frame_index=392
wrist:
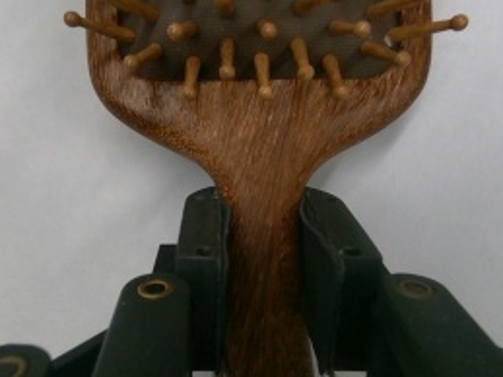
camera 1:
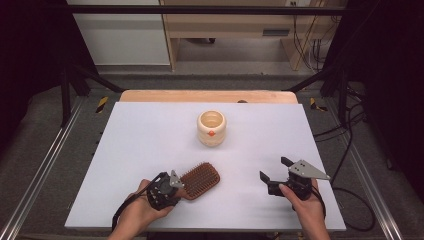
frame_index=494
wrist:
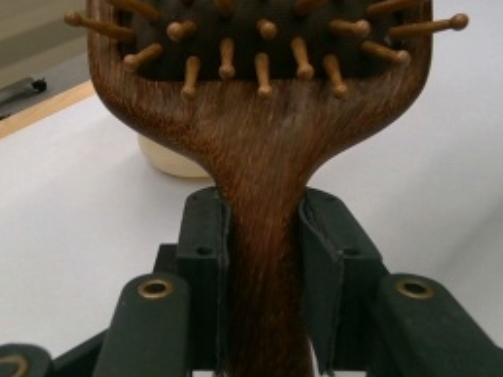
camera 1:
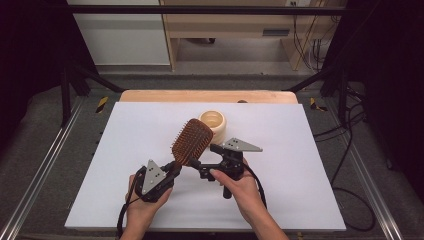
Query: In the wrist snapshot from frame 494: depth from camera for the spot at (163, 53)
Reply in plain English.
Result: Seen from the camera, the spot at (163, 53) lies at a depth of 3.1 in.
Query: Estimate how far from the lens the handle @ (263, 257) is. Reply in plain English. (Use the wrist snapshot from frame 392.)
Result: Relative to the camera, the handle @ (263, 257) sits at a depth of 3.4 in.
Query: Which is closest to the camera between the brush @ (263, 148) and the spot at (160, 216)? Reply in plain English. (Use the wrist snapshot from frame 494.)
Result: Comparing the brush @ (263, 148) and the spot at (160, 216), the smaller distance from the camera belongs to the brush @ (263, 148).
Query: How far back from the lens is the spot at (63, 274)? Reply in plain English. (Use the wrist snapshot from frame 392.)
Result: Measured from the camera, the spot at (63, 274) is 4.5 in away.
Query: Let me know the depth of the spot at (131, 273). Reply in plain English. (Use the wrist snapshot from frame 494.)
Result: Along the camera's viewing axis, the spot at (131, 273) is 9.3 in out.
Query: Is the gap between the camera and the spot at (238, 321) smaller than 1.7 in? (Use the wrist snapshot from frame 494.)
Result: no
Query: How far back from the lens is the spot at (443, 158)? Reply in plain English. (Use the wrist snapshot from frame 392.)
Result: The distance from the camera to the spot at (443, 158) is 4.7 in.
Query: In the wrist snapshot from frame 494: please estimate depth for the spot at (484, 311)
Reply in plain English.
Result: Seen from the camera, the spot at (484, 311) lies at a depth of 7.6 in.
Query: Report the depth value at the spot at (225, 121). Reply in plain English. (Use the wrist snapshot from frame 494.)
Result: From where the picture was taken, the spot at (225, 121) is about 3.2 in away.
